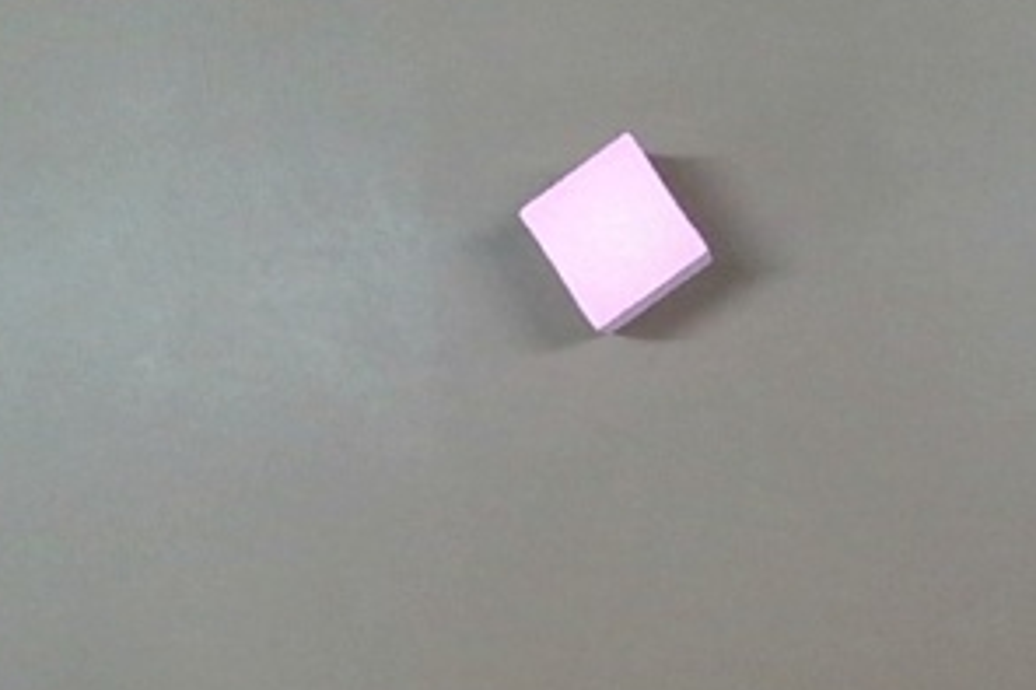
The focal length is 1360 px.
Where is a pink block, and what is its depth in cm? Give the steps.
Position in the image: (617, 236)
Endpoints: (573, 171), (659, 300)
Span in the image = √((659 − 573)² + (300 − 171)²) = 155 px
True span ≈ 6.6 cm
Distance from the camera = focal length × true span ÷ span in the image = 1360 × 6.6 ÷ 155 = 57.9 cm
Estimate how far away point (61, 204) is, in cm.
65.9
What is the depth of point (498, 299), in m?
0.651
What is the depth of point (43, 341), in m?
0.667
